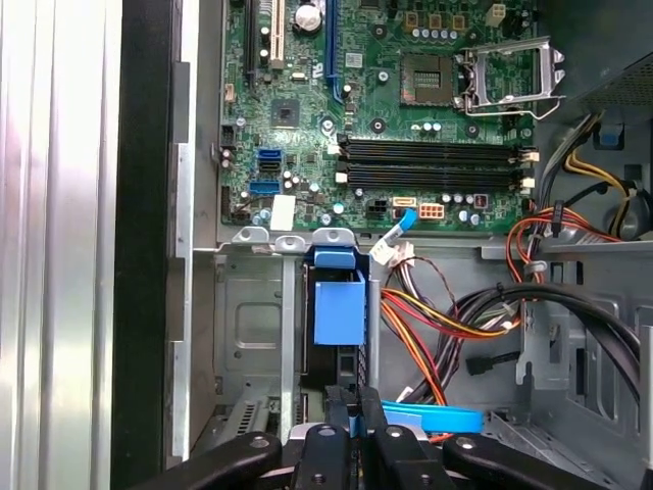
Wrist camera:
Check which of point (311, 332) and point (236, 164) is farther from the camera.
=> point (236, 164)
How far away from the viewer does point (86, 83) sit (centimeters)?
=> 31.7
Between point (236, 164) and point (34, 446), how far is it (centimeters)?
=> 26.9
